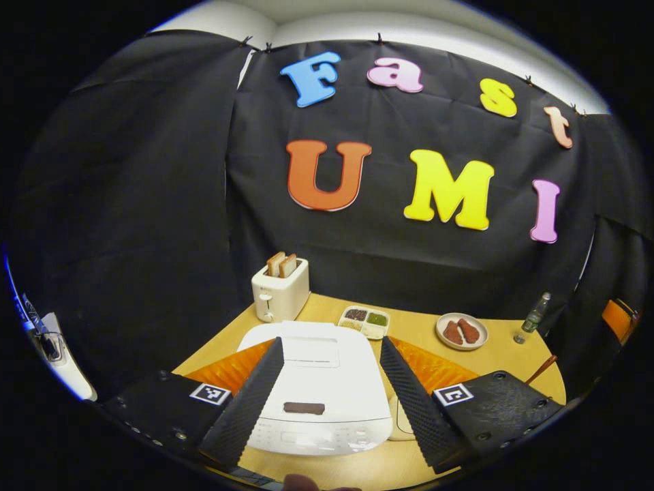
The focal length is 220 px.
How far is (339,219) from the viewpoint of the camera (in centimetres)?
77.3

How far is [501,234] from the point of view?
0.62m

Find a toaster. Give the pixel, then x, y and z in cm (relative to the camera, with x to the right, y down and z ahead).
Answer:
[278,289], at (-12.6, 12.9, 54.7)

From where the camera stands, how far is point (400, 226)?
73.0 cm

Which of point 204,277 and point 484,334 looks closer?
point 484,334

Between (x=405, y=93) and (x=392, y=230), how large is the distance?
0.61 meters

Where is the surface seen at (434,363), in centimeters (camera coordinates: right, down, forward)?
(5.8, 7.4, 9.2)

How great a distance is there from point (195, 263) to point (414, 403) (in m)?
0.86

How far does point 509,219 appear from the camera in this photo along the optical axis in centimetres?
60.0

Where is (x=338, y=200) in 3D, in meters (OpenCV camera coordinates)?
(0.039, -0.181, 0.759)

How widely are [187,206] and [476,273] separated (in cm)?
110.5

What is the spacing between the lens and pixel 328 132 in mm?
694

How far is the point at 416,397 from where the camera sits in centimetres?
6.7

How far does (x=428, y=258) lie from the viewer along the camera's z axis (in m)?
0.72

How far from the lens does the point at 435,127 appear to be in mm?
601

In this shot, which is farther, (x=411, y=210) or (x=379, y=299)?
(x=379, y=299)

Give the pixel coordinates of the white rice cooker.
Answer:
[313,372]

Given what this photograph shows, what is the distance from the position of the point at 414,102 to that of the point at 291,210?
0.67 meters
